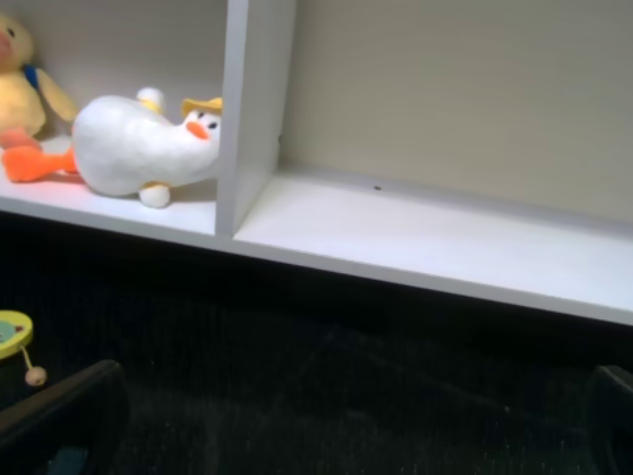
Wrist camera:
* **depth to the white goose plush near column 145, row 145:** 13 inches
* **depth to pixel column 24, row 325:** 12 inches
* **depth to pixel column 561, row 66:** 17 inches
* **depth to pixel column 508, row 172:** 19 inches
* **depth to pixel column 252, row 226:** 13 inches
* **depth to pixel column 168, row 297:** 15 inches
